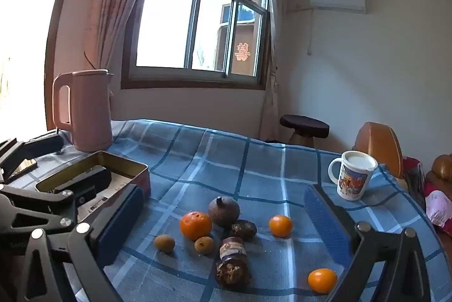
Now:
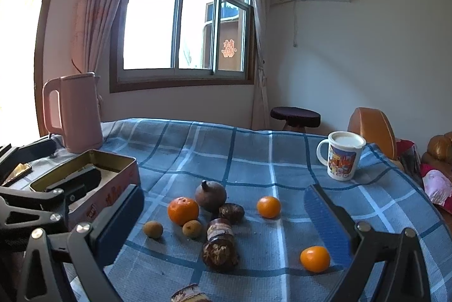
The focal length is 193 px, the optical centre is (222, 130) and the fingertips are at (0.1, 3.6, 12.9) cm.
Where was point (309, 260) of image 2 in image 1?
[316, 282]
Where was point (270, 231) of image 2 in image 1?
[280, 250]
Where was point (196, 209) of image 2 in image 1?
[209, 225]
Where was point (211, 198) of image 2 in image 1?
[225, 214]
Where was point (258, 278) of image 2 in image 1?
[267, 297]
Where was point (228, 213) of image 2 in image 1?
[242, 231]
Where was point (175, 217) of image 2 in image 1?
[188, 232]
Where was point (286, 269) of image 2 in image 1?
[295, 289]
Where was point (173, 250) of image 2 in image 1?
[184, 266]
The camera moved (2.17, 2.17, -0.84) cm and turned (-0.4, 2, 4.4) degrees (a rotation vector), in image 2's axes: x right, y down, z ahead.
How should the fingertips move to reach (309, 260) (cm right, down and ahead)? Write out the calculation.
In image 1: (316, 282)
Lens distortion: too large to triangulate
Depth ≈ 17.4 cm
Right of the camera ≈ 10.3 cm
Down from the camera ≈ 15.4 cm
From the fingertips = (right, down, depth) - fingertips = (10.3, 15.4, 17.4) - (0.1, 3.6, 12.9) = (10.2, 11.8, 4.5) cm
If I closed now, would that point be between the fingertips? no
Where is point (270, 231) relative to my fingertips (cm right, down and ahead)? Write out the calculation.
In image 1: (280, 250)
Lens distortion: too large to triangulate
Depth ≈ 25.4 cm
Right of the camera ≈ 7.1 cm
Down from the camera ≈ 15.0 cm
From the fingertips = (right, down, depth) - fingertips = (7.1, 15.0, 25.4) - (0.1, 3.6, 12.9) = (7.0, 11.4, 12.5) cm
If I closed now, would that point be between the fingertips? no
